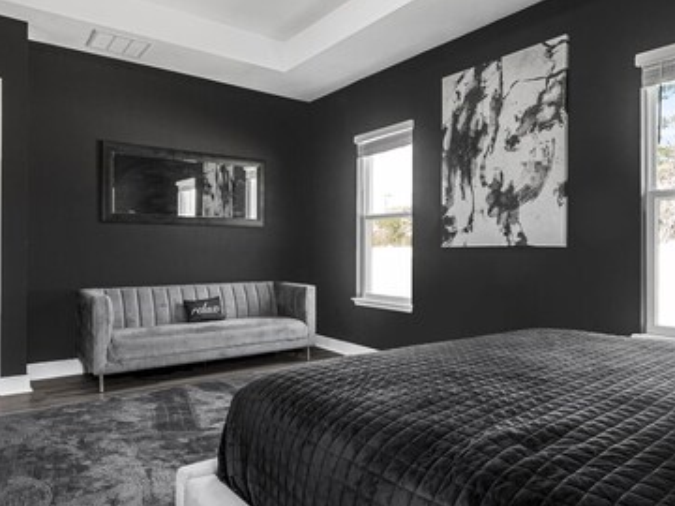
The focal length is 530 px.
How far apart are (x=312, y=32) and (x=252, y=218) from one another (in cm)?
204

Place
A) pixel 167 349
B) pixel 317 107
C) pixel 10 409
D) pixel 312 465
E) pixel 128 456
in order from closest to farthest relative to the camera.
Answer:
1. pixel 312 465
2. pixel 128 456
3. pixel 10 409
4. pixel 167 349
5. pixel 317 107

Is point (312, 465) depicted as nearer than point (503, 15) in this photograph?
Yes

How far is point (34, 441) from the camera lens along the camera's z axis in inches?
122

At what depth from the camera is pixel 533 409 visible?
4.33 feet

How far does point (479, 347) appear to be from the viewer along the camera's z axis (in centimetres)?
219

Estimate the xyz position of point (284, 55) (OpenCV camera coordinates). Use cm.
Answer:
(-50, -194, 528)

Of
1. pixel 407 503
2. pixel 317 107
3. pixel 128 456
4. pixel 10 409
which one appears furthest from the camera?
pixel 317 107

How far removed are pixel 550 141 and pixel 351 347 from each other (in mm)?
2946

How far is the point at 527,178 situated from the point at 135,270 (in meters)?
3.67

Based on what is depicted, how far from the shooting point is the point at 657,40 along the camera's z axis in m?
2.97

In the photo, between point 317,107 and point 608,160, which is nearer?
point 608,160

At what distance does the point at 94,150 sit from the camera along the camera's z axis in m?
5.03

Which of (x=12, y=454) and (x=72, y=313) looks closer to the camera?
(x=12, y=454)

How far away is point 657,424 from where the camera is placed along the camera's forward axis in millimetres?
1159

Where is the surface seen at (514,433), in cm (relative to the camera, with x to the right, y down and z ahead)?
(40, 41, 114)

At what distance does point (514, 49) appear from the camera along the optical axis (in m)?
3.85

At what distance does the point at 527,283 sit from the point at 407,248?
1.46 m

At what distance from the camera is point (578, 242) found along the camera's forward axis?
11.1 ft

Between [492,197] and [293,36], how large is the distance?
2593mm

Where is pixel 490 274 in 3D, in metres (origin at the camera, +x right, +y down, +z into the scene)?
(1.21, 0.17, 4.02)

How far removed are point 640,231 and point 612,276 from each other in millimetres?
325

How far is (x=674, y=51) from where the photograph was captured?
288 centimetres
